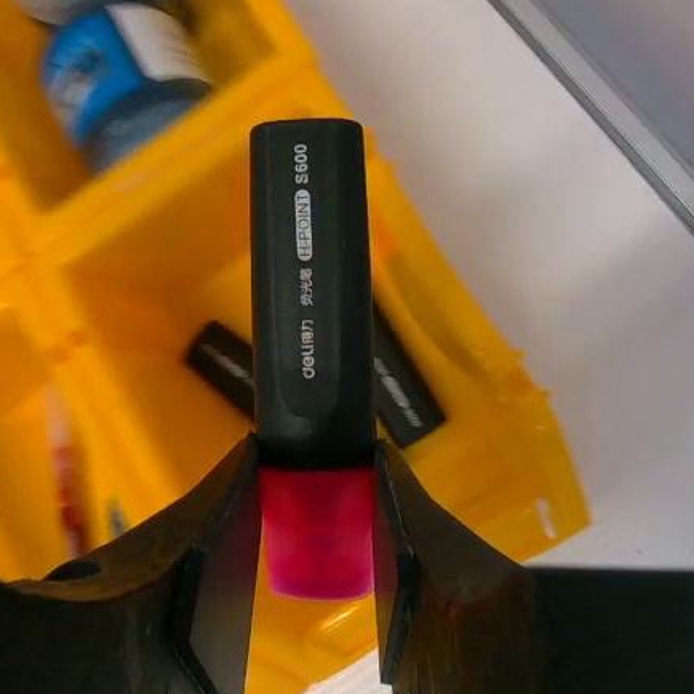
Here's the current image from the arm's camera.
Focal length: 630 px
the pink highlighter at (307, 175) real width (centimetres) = 2.5
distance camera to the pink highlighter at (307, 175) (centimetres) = 12.9
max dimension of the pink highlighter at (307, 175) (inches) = 4.0
